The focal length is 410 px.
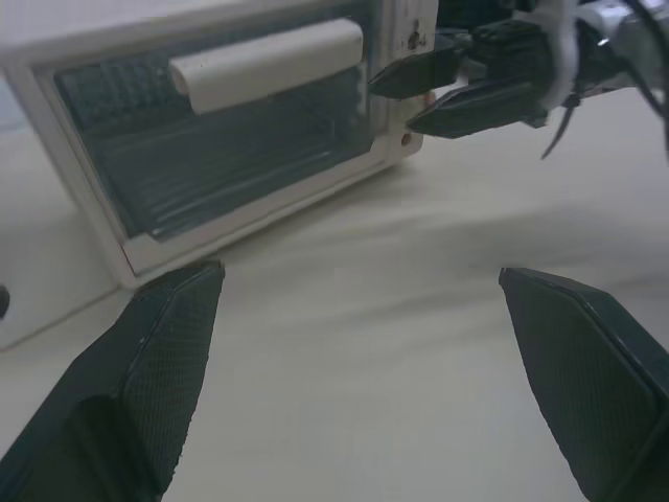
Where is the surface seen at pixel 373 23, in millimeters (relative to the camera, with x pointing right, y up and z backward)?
(28, 163, -290)

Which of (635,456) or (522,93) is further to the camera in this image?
(522,93)

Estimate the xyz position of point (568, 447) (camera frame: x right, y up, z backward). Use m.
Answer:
(0.043, -0.036, -0.075)

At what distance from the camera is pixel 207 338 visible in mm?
89

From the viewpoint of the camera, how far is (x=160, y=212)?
0.305m

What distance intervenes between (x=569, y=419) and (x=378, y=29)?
0.289 meters

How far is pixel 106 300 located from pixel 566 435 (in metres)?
0.342

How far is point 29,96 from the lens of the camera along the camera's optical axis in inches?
7.92

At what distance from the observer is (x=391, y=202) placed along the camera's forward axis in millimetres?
396

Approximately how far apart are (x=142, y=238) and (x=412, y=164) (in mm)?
280

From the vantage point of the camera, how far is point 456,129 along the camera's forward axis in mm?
252

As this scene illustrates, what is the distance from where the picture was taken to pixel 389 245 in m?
0.350

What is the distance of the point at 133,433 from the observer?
6.0cm

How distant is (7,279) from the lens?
1.120ft

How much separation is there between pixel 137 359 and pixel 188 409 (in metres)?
0.021

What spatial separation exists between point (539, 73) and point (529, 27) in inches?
1.18

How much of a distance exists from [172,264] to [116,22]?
16.3 cm

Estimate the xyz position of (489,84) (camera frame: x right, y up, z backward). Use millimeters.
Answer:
(94, 103, -249)

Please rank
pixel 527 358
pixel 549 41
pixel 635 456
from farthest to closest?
pixel 549 41, pixel 527 358, pixel 635 456

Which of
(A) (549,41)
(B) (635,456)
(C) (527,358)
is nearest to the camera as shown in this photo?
(B) (635,456)

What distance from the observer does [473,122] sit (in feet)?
0.821

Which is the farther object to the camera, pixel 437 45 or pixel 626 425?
pixel 437 45

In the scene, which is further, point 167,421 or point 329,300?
point 329,300
